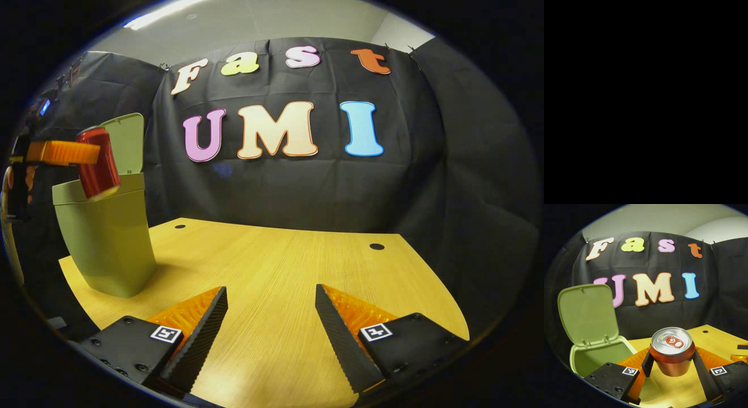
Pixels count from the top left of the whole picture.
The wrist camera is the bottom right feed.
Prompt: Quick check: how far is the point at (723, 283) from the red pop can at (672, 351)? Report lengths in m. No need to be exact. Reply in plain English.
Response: The Euclidean distance from the point at (723, 283) to the red pop can at (672, 351) measures 0.99 m.

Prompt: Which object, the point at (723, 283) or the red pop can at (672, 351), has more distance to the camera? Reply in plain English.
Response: Comparing how far the point at (723, 283) and the red pop can at (672, 351) are from the camera, the farther is the point at (723, 283).

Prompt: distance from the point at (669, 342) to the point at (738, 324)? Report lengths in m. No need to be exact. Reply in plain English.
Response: A straight line from the point at (669, 342) to the point at (738, 324) would be 0.93 m long.

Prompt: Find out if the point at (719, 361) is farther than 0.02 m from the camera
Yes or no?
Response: Yes.

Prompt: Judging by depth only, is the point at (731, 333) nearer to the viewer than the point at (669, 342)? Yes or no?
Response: No.

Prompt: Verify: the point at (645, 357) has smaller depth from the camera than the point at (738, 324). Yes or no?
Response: Yes.

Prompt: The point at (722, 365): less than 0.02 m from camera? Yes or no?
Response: No.

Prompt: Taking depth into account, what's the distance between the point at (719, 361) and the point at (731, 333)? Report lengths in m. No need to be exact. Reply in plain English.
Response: Straight-line distance, the point at (719, 361) to the point at (731, 333): 0.96 m.

